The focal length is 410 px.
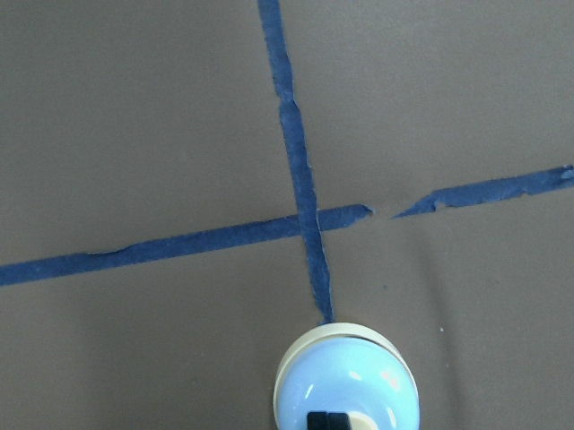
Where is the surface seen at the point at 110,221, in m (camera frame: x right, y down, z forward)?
(-0.086, 0.004, 0.201)

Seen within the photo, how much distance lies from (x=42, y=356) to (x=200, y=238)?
0.319ft

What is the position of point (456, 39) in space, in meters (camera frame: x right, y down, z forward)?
(0.079, -0.082, 0.195)

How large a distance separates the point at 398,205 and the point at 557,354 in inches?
3.96

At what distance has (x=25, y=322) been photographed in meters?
0.20

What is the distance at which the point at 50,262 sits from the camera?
0.20 metres

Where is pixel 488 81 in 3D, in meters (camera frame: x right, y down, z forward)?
(0.094, -0.062, 0.194)

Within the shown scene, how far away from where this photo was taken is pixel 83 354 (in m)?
0.20

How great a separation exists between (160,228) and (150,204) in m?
0.01

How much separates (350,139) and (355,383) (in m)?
0.11

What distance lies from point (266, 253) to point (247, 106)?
2.80 inches

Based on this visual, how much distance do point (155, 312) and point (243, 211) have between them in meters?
0.06

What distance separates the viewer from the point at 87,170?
20.2 cm

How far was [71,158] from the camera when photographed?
0.20 m

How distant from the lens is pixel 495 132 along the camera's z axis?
0.636ft

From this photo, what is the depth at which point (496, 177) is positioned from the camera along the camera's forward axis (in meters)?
0.19

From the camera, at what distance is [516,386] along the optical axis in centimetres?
19.2

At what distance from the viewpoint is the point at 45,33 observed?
0.20 metres
